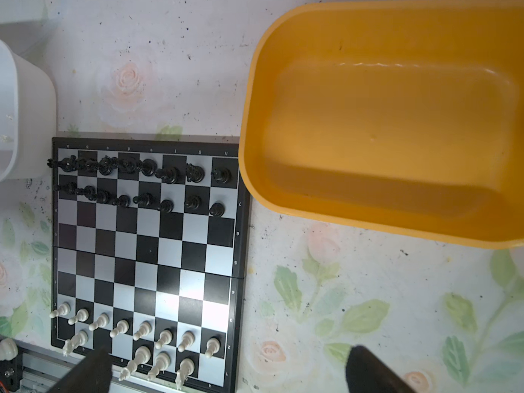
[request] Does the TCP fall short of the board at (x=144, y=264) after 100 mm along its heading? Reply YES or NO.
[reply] YES.
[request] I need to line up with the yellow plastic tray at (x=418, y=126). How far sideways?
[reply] 188 mm right.
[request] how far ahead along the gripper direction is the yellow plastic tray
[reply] About 194 mm.
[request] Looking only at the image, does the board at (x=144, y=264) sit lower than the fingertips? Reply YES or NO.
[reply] NO.
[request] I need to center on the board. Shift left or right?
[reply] Left.
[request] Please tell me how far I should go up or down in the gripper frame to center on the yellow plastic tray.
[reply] 50 mm up.
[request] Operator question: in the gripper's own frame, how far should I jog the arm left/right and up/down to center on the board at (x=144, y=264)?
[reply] 106 mm left, 110 mm down.
